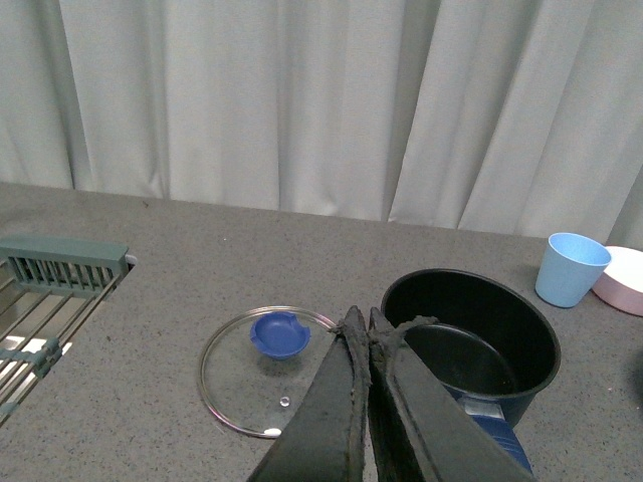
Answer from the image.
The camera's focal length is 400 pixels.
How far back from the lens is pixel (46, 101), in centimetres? 66.7 centimetres
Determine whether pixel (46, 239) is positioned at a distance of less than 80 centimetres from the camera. yes
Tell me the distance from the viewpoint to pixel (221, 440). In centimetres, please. 36.0 centimetres
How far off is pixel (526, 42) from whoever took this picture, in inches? 20.9 inches
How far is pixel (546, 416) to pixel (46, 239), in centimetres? 70.0 centimetres
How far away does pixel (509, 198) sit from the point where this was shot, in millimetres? 667 millimetres
